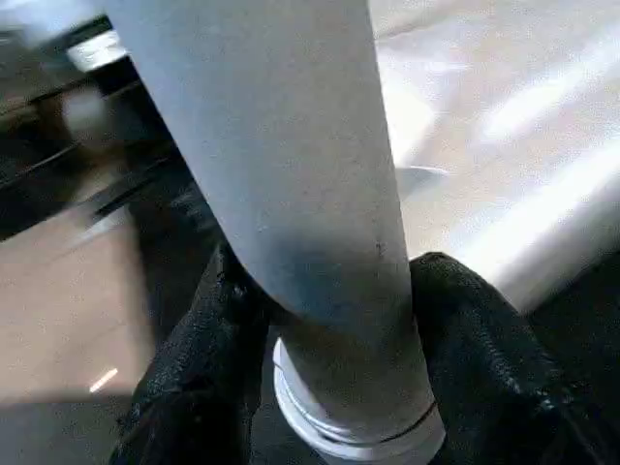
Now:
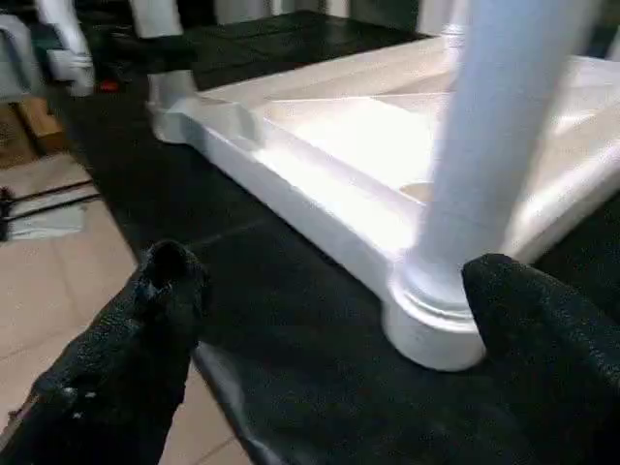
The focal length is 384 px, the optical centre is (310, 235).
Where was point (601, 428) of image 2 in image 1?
on the gripper
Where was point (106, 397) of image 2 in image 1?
on the gripper
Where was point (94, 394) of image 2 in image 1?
on the gripper
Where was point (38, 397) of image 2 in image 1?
on the gripper
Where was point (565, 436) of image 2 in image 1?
on the gripper
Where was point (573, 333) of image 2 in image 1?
on the gripper
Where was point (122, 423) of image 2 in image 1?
on the gripper
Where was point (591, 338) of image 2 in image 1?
on the gripper
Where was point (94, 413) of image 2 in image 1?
on the gripper
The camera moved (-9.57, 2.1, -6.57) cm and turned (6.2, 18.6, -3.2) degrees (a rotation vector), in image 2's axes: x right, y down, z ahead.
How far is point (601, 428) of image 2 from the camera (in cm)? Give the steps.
Match in image 1: it moves with the camera, so can't triangulate
Estimated depth: about 5.7 cm
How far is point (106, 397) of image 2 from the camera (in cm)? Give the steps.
Match in image 1: it moves with the camera, so can't triangulate
Estimated depth: about 5.7 cm
